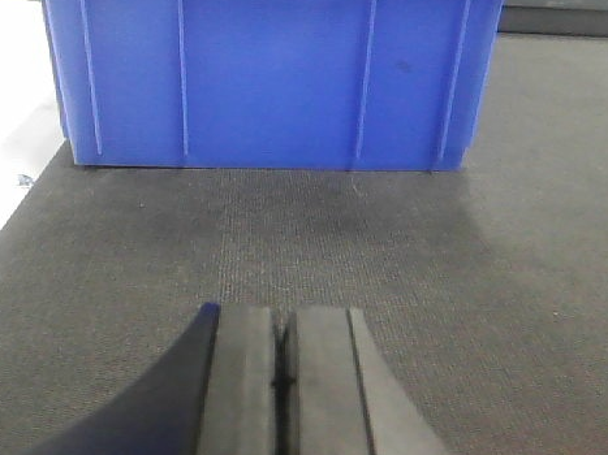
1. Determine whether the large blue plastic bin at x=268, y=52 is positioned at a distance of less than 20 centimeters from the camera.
No.
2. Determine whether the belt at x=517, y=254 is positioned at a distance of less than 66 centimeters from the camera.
Yes.
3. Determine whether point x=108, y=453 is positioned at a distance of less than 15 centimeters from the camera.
Yes.
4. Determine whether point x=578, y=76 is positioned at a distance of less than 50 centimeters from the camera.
No.
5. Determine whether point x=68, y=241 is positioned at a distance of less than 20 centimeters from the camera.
No.
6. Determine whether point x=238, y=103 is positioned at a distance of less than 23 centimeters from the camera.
No.
